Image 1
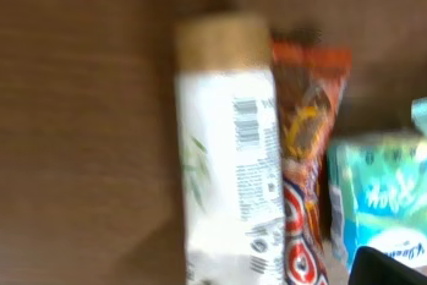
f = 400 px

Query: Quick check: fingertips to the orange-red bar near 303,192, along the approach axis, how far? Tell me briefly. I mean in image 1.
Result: 11.2 centimetres or so.
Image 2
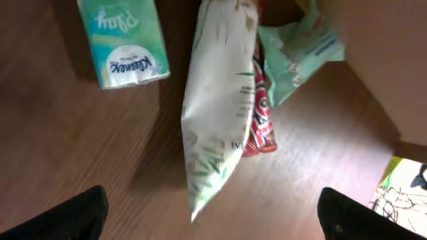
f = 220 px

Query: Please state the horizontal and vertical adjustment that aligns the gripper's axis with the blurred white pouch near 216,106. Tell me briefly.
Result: 0.4 centimetres right and 0.6 centimetres up, then it's aligned.
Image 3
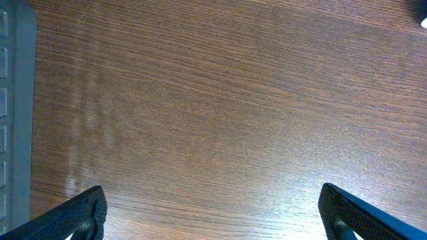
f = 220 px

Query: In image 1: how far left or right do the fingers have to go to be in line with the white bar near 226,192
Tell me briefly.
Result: That's 3.5 centimetres right.
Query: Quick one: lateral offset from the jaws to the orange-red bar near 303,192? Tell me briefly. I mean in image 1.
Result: Just about 8.1 centimetres right.
